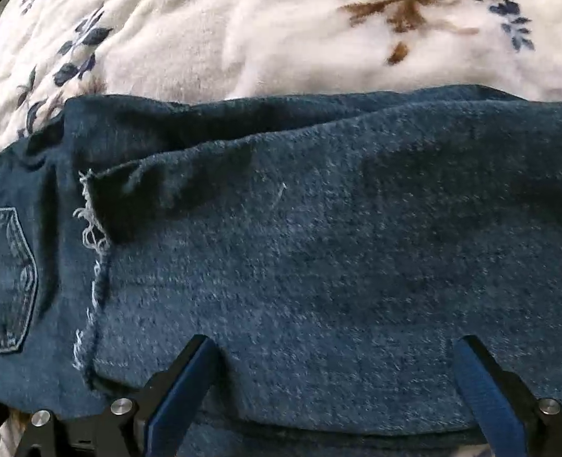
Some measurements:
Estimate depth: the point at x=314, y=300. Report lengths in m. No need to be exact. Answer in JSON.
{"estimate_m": 0.11}

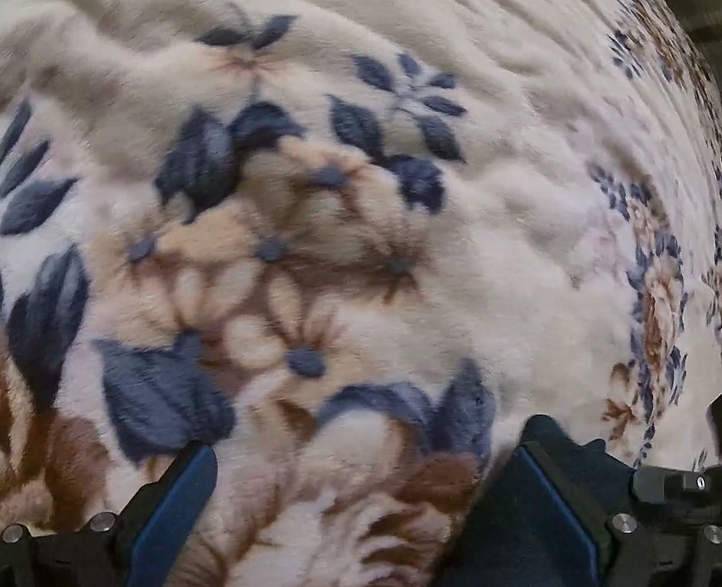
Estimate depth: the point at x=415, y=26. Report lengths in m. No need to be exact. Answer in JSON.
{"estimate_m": 0.15}

